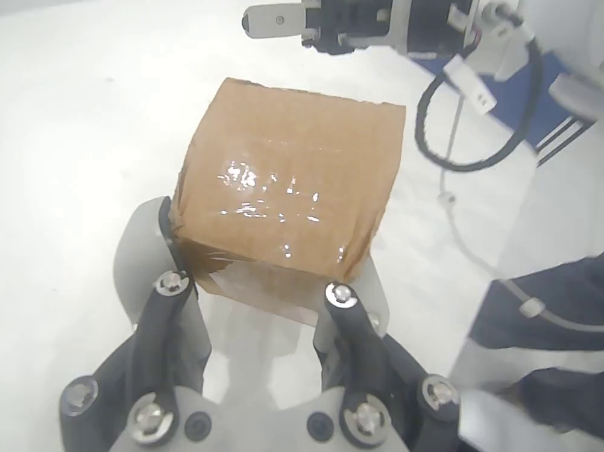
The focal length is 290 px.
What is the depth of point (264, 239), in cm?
9.9
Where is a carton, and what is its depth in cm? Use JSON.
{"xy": [290, 175], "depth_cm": 10.5}
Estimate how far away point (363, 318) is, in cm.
8.6
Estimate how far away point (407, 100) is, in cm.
42.6
